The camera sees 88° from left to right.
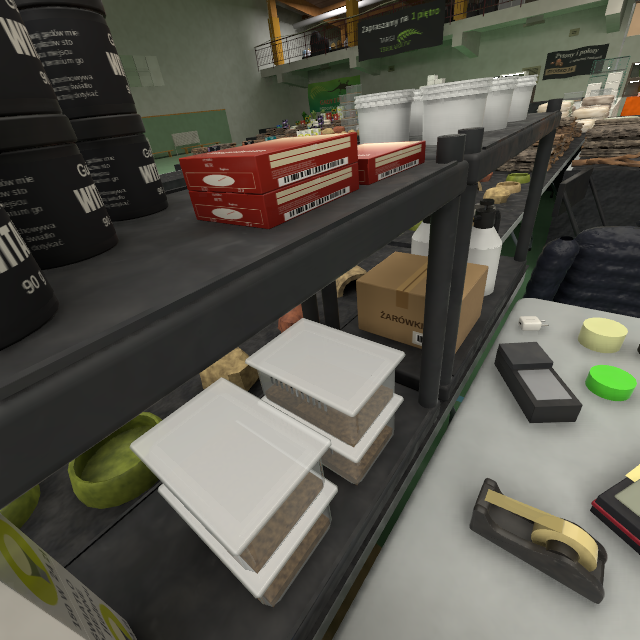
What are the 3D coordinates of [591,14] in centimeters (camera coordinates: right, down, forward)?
(1104.6, -1243.0, 1350.6)

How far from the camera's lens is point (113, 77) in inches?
11.08

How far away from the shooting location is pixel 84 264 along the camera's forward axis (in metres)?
0.22

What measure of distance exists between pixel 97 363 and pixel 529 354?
2.508 ft

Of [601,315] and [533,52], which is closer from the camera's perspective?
[601,315]

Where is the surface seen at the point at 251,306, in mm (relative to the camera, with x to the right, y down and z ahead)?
(-38, -8, 185)

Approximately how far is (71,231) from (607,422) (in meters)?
0.82

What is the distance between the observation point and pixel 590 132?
8.036 feet

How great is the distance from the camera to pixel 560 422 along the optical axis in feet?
2.00

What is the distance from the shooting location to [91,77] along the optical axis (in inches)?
10.60

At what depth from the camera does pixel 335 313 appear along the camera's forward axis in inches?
30.17

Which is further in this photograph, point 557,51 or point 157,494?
point 557,51

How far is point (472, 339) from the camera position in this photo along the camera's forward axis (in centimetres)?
77.0

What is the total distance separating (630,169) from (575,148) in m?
1.04

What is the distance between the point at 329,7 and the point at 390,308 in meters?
28.77

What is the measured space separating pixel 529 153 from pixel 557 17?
61.503 ft

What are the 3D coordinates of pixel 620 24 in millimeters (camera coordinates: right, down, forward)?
(11664, -11470, 12885)

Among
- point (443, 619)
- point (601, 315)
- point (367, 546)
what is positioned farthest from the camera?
point (601, 315)

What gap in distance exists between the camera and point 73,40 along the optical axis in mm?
256

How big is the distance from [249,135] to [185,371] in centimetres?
2532.2

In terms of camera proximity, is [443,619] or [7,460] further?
[443,619]

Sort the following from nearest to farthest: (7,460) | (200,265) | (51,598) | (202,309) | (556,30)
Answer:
(7,460) → (202,309) → (200,265) → (51,598) → (556,30)

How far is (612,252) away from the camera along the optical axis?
3.279ft
